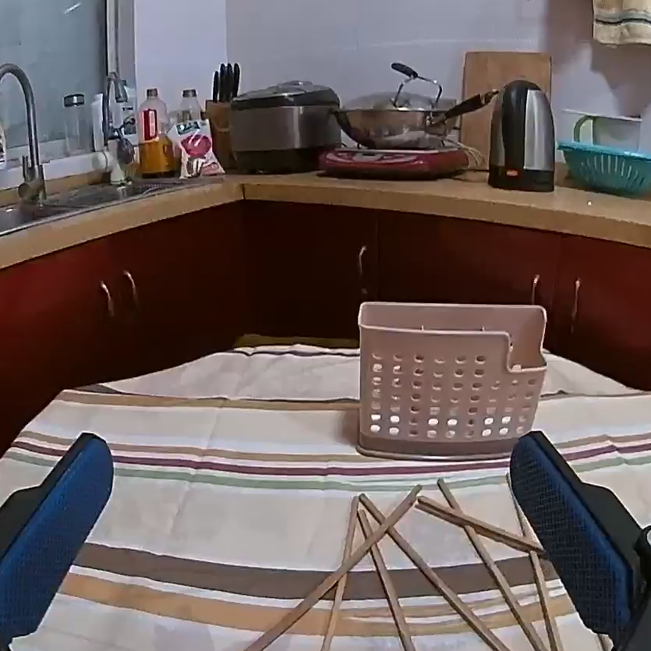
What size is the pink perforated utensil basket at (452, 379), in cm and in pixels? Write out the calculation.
Actual size: about 15.5 cm
Edges: (450, 457), (453, 304)
Apparent size = sqrt((453 - 450)^2 + (457 - 304)^2) = 153 px
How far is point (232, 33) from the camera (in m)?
1.661
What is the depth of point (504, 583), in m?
0.307
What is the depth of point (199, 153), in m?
1.285
